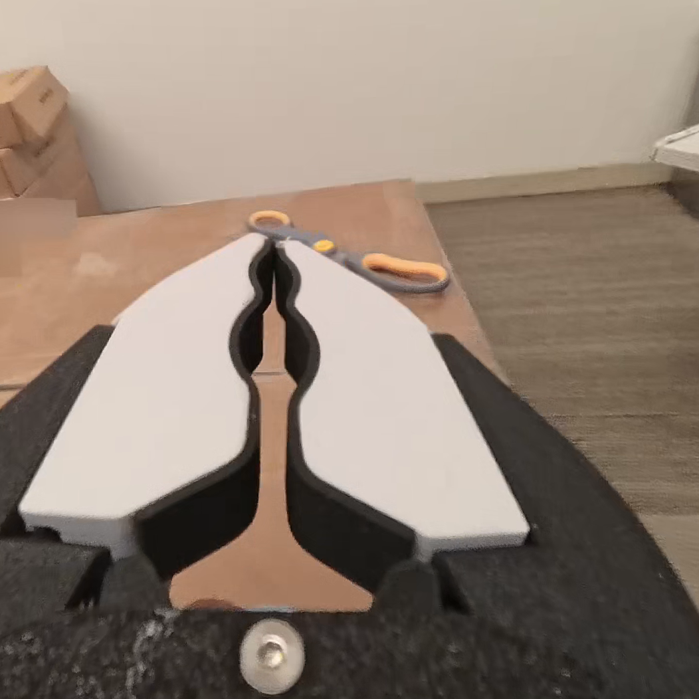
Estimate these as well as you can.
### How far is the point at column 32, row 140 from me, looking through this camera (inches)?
about 37 in

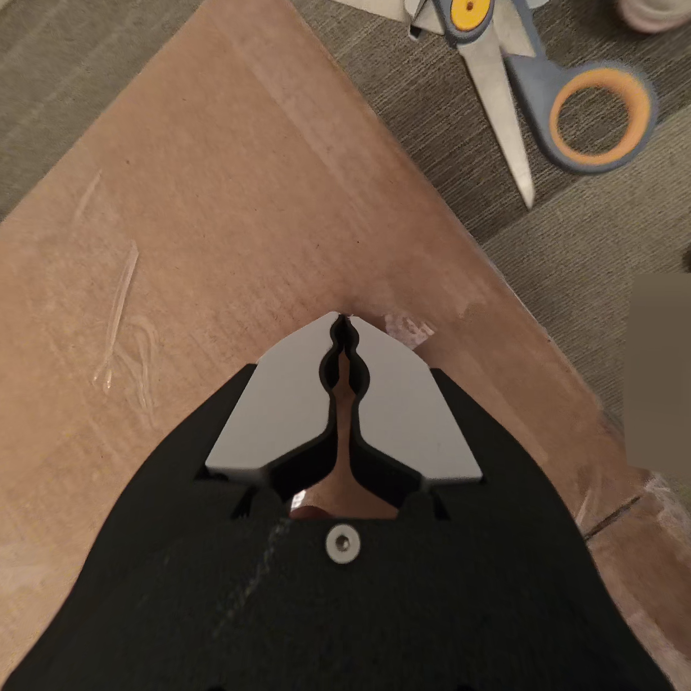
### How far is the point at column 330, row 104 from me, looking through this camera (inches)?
about 6 in

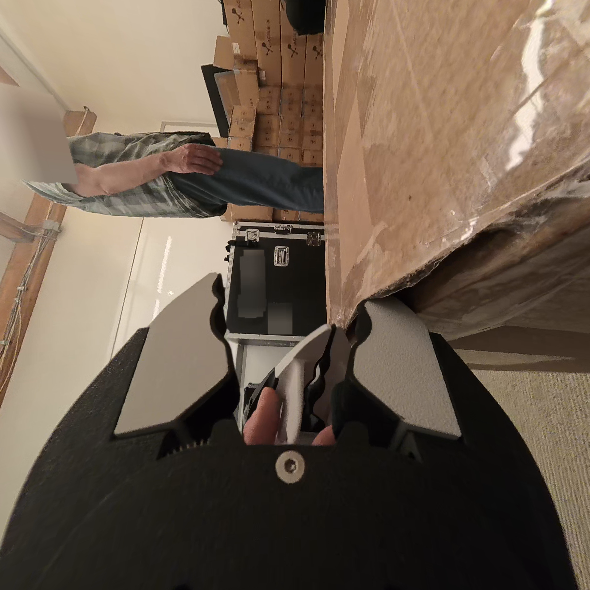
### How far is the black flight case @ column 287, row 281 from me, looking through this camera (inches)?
about 70 in

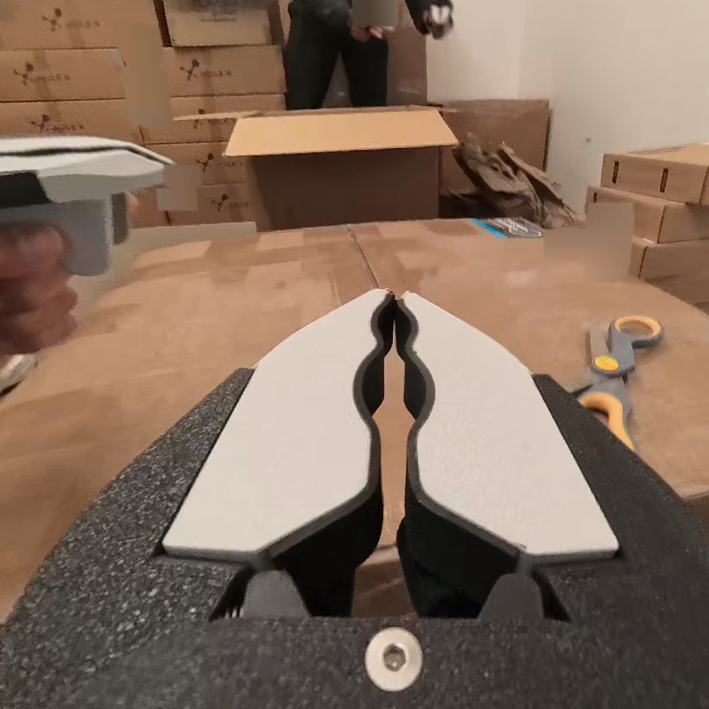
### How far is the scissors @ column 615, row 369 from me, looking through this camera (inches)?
about 13 in

